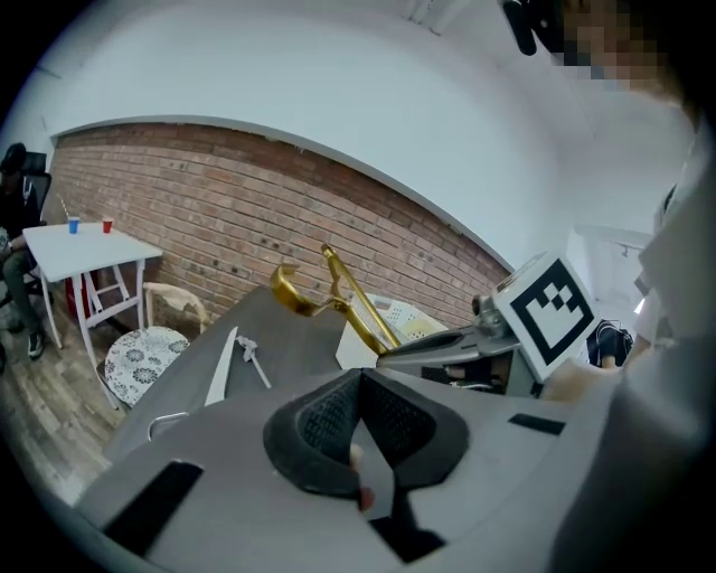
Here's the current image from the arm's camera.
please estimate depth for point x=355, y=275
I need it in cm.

Estimated at 86.4 cm.

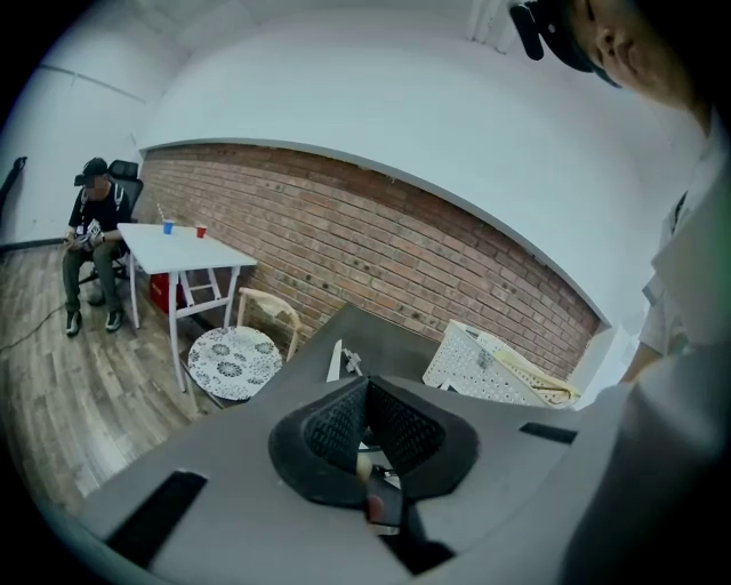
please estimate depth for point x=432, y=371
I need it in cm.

Estimated at 47.7 cm.

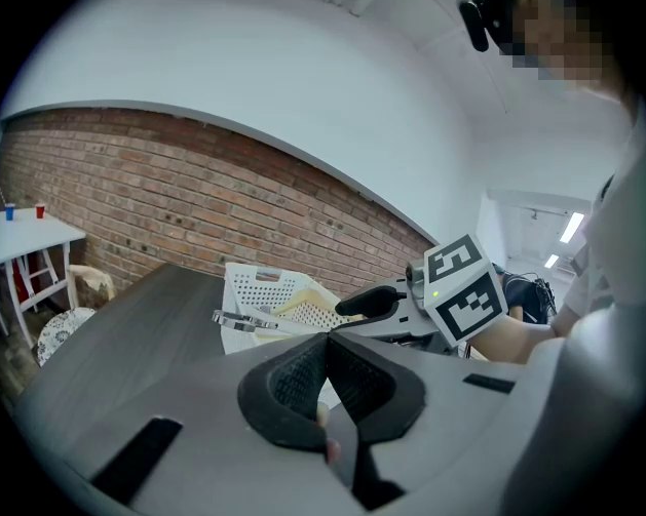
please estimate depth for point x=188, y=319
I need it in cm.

Estimated at 36.0 cm.

